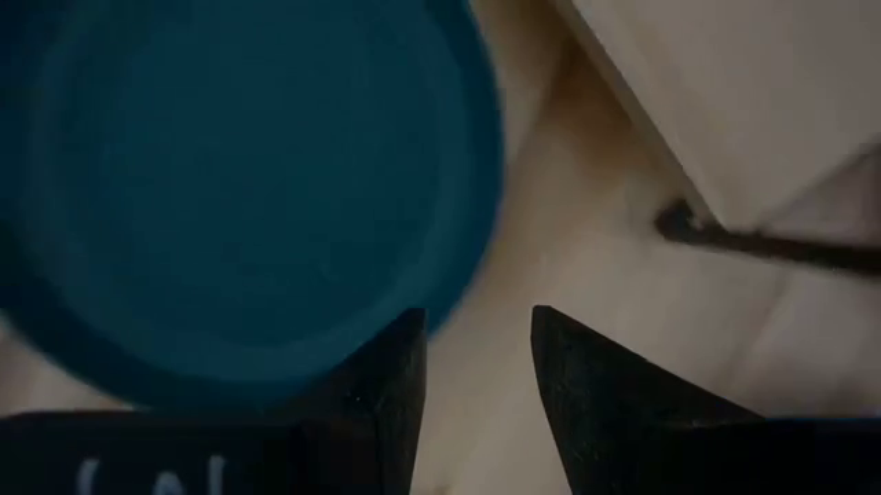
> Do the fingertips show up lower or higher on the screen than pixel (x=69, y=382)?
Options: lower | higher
higher
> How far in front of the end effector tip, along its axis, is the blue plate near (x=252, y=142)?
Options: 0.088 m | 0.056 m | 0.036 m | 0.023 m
0.088 m
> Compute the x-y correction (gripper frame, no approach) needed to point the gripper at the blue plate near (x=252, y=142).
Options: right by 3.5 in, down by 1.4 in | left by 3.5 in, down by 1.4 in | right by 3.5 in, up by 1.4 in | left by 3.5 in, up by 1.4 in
left by 3.5 in, up by 1.4 in
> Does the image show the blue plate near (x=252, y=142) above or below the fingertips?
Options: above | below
above
